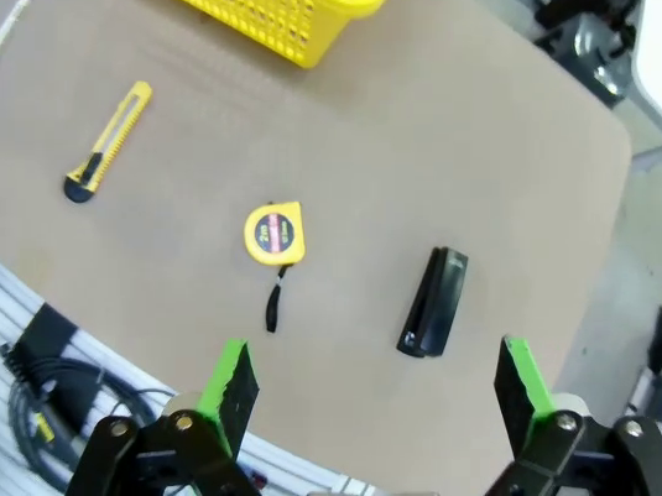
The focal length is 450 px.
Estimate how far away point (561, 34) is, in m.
1.462
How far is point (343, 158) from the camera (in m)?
0.476
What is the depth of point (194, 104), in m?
0.440
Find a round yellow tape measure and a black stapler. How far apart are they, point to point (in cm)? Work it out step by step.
Round yellow tape measure: at (274, 226), depth ≈ 42.6 cm
Black stapler: at (425, 334), depth ≈ 42.0 cm
Offset in the image plane ≈ 17.9 cm
Depth offset = 42.6 - 42.0 = 0.6 cm
Total distance = sqrt(offset in the image plane^2 + depth offset^2) = sqrt(17.9^2 + 0.6^2) = 17.9 cm
